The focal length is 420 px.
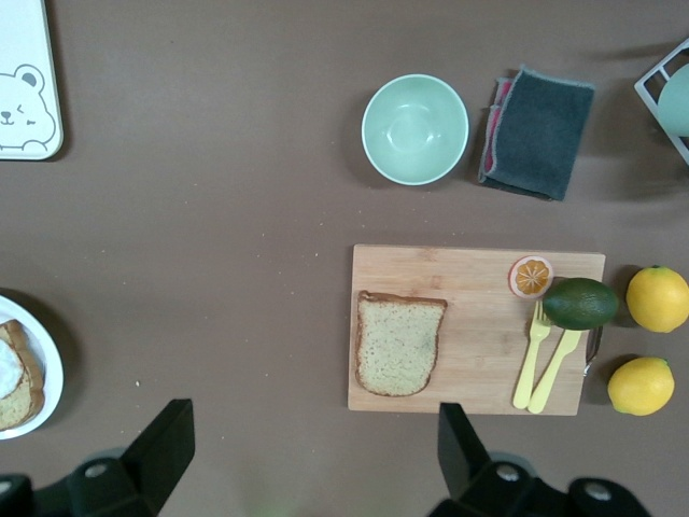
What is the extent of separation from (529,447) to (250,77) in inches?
25.36

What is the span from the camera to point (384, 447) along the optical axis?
2.028 ft

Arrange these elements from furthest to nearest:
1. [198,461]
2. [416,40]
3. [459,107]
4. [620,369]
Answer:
[198,461], [620,369], [416,40], [459,107]

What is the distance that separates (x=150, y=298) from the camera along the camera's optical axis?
22.41 inches

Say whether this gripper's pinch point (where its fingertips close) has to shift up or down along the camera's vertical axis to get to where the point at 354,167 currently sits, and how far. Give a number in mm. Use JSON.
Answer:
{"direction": "up", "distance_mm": 177}

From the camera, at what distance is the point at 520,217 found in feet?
1.771

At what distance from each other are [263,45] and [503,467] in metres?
0.519

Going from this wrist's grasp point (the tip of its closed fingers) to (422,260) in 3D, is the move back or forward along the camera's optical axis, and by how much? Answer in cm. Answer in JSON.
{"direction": "forward", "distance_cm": 37.8}

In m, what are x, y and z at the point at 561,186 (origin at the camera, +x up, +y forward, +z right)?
(0.091, 0.515, 0.266)

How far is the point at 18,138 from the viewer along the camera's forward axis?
0.517 meters

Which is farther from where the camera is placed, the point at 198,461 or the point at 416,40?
the point at 198,461

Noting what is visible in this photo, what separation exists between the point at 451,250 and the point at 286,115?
0.268 metres

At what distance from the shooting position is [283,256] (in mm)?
555

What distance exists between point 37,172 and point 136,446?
1.841 ft

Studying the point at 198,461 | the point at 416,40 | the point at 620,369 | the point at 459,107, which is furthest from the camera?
the point at 198,461

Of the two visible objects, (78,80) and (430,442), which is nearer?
(78,80)

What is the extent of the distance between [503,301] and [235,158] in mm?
395

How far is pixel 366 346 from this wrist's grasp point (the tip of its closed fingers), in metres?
0.394

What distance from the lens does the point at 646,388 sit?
0.538 meters

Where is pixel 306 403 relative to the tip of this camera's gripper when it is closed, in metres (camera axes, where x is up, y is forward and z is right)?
(-0.148, 0.439, -0.048)

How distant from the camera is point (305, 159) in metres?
0.526

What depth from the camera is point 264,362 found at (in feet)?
1.932

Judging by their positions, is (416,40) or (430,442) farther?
(430,442)

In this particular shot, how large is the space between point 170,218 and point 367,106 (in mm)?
291

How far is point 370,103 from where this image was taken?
1.527ft

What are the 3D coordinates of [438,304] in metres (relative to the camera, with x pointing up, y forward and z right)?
(-0.057, 0.541, 0.119)

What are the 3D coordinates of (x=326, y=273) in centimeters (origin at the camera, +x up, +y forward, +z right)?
(-1.7, 56.0, -2.7)
